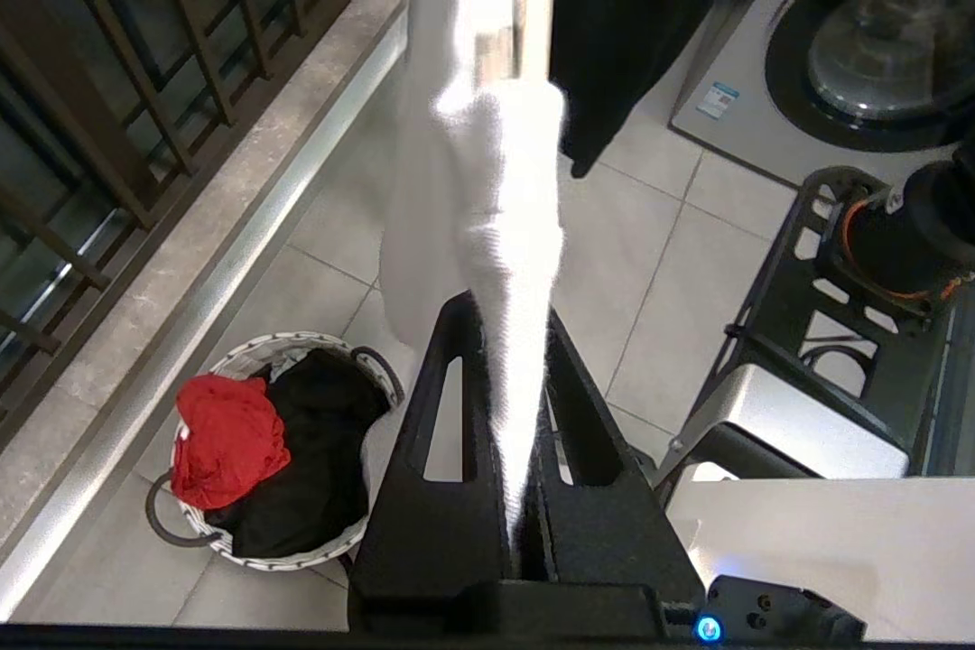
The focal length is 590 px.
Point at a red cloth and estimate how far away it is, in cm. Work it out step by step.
Pixel: (225, 438)
Edge pixels: (229, 505), (236, 379)
Size in pixels = sqrt((236 - 229)^2 + (505 - 379)^2) = 126 px
Physical size ≈ 19.2 cm
Depth = focal length * physical size / size in pixels = 590 * 19.2 / 126 = 89.9 cm
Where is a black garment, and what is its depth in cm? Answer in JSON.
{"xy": [316, 450], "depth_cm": 93.7}
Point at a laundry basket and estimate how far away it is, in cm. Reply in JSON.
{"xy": [298, 552], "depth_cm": 90.4}
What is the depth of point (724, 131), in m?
1.482
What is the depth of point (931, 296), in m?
0.457
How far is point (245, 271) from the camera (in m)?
1.267
